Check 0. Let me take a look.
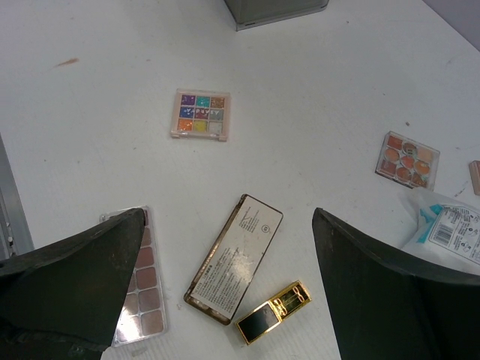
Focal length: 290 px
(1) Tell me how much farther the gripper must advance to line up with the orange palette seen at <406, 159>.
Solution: 7.2in.
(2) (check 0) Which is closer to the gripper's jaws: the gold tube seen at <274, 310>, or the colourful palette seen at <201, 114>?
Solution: The answer is the gold tube.
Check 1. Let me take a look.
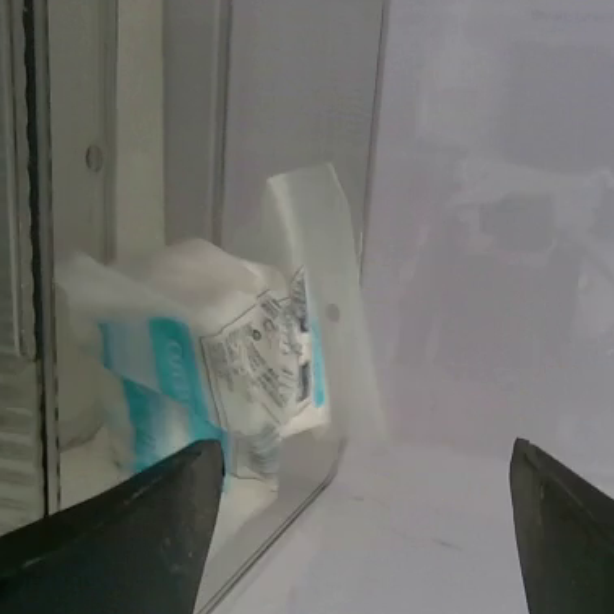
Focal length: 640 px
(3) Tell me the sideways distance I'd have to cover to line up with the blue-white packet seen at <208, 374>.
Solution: Something like 1.6in left.
